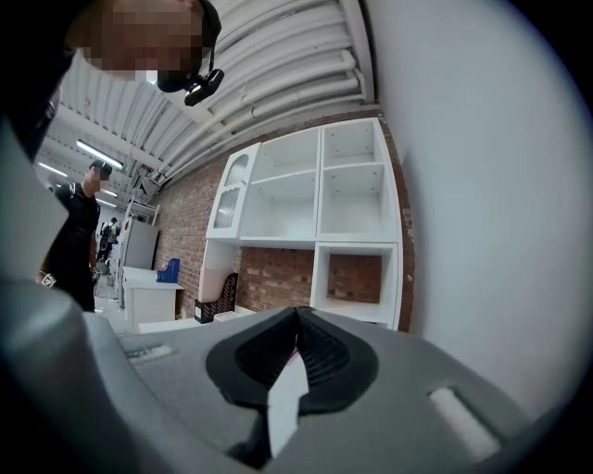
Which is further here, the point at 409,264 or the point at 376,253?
the point at 409,264

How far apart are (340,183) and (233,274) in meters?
0.87

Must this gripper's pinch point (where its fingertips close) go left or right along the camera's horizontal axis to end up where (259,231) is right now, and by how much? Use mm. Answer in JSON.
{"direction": "left", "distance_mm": 221}

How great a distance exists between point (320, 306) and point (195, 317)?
2.442 feet

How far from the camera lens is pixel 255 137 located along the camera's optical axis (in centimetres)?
146.3

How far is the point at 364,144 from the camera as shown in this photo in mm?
705

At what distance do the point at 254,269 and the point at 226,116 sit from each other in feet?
5.15

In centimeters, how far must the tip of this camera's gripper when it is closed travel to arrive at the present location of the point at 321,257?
45.1

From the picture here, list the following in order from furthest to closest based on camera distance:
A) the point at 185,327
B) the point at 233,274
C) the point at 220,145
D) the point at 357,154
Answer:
1. the point at 220,145
2. the point at 233,274
3. the point at 357,154
4. the point at 185,327

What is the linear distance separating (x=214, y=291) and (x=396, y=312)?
0.92m

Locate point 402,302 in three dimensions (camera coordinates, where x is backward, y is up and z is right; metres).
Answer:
(-0.592, -0.356, 0.556)

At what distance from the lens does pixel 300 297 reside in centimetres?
80.0

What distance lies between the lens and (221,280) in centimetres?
81.4

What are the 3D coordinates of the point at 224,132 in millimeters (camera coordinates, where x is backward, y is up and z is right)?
(-1321, 1206, -854)

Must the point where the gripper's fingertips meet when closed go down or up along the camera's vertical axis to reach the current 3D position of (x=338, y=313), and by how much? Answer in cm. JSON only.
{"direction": "down", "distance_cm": 21.8}

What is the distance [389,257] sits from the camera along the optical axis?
0.44 m

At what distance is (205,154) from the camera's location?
5.373 feet

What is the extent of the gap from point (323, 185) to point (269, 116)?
123.6cm

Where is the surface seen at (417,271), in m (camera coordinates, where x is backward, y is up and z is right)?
(-0.572, -0.189, 0.615)

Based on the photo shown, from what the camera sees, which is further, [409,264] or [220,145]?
[220,145]

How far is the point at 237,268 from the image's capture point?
104.3 cm

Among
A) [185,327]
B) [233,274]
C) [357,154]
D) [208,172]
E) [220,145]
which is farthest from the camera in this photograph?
[208,172]

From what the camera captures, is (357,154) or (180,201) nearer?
(357,154)

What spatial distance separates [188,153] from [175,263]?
165.0cm

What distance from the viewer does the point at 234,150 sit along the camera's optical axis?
1567 millimetres

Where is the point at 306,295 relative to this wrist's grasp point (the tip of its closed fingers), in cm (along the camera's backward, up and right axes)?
(-68.4, -31.0, 6.1)

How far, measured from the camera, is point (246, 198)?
28.95 inches
